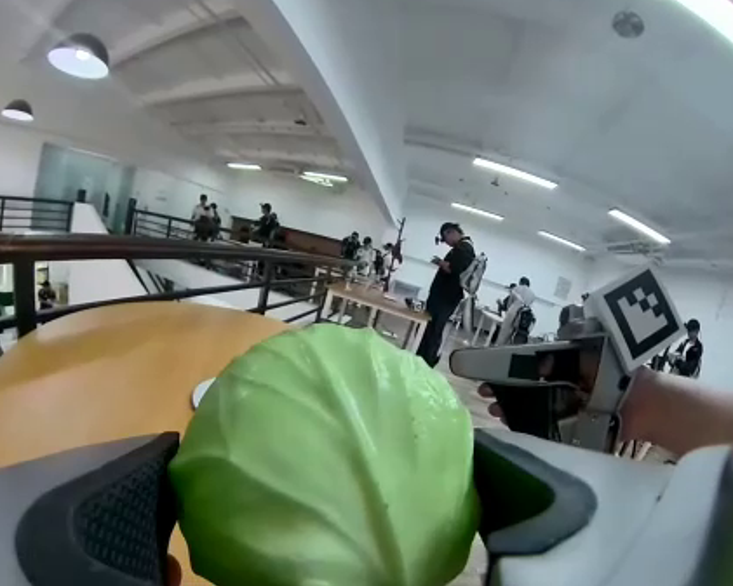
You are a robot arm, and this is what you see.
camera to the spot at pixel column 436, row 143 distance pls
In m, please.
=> Roughly 4.83 metres.
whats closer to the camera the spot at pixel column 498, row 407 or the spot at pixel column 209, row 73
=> The spot at pixel column 498, row 407.
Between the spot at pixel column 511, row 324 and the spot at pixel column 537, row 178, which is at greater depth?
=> The spot at pixel column 511, row 324.
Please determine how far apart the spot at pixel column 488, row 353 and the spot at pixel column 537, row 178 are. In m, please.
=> Roughly 4.50 metres.
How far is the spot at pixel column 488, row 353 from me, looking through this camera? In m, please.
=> Roughly 0.23 metres.
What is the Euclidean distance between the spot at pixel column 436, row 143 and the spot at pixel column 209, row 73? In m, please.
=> Roughly 4.40 metres.
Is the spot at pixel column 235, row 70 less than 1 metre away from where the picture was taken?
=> No.
